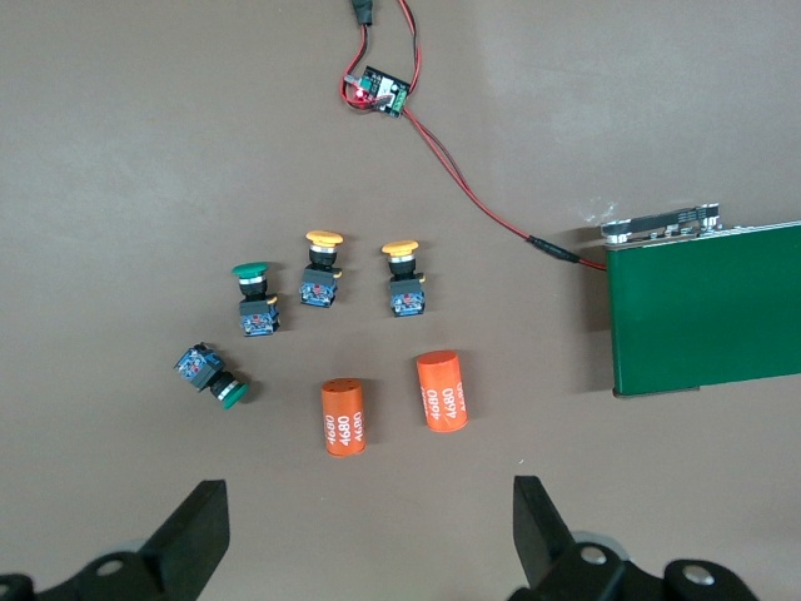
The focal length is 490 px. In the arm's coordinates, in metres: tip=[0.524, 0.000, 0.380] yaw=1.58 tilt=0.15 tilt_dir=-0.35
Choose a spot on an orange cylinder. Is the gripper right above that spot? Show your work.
Orange cylinder: pixel (343, 410)
Going straight down, the gripper lands at: (412, 286)
Offset right in the picture: about -0.078 m
Offset up in the picture: about -0.135 m
Picture right, in the arm's axes = (cos(yaw), sin(yaw)) = (cos(1.58), sin(1.58)) = (-0.009, 1.000)
Picture up, in the arm's axes = (-sin(yaw), cos(yaw)) = (-1.000, -0.009)
Move = offset right * picture right + offset up * picture up = -0.078 * (-0.009, 1.000) + (-0.135) * (-1.000, -0.009) = (0.136, -0.077) m
Goal = tip + move = (0.524, 0.000) + (0.136, -0.077) = (0.660, -0.077) m
Distance to move = sqrt(0.136^2 + (-0.077)^2) = 0.156 m
Lined up (within 0.02 m)? 0.156 >= 0.02, so no
